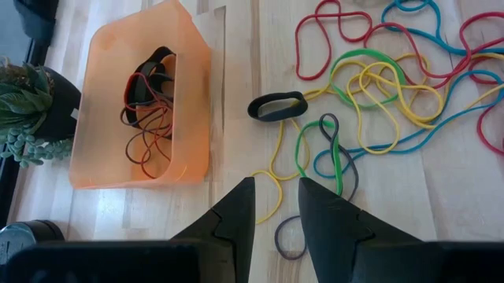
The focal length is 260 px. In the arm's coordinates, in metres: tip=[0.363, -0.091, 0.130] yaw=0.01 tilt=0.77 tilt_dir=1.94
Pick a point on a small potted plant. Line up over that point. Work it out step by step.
Small potted plant: at (39, 97)
Spot straight below the gripper: (313, 213)
Error right in the image ≈ -0.290 m
Error up in the image ≈ 0.133 m
Image right, in the arm's axes = (cos(yaw), sin(yaw)) = (cos(0.01), sin(0.01)) = (1.000, 0.010)
Image up, in the arm's axes = (-sin(yaw), cos(yaw)) = (-0.010, 1.000)
Move = error right · image right + error up · image up = -0.290 · (1.000, 0.010) + 0.133 · (-0.010, 1.000) = (-0.291, 0.130) m
New position = tip + move = (0.363, -0.091) + (-0.291, 0.130) = (0.072, 0.039) m
Distance to move = √((-0.291)² + 0.130²) = 0.319 m
Already lined up (within 0.02 m)? 0.319 ≥ 0.02, so no
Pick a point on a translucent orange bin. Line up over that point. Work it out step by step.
Translucent orange bin: at (127, 40)
Spot straight below the gripper: (313, 213)
Error right in the image ≈ -0.195 m
Error up in the image ≈ 0.202 m
Image right, in the arm's axes = (cos(yaw), sin(yaw)) = (cos(0.01), sin(0.01)) = (1.000, 0.010)
Image up, in the arm's axes = (-sin(yaw), cos(yaw)) = (-0.010, 1.000)
Move = error right · image right + error up · image up = -0.195 · (1.000, 0.010) + 0.202 · (-0.010, 1.000) = (-0.197, 0.200) m
New position = tip + move = (0.363, -0.091) + (-0.197, 0.200) = (0.166, 0.109) m
Distance to move = √((-0.197)² + 0.200²) = 0.281 m
Already lined up (within 0.02 m)? 0.281 ≥ 0.02, so no
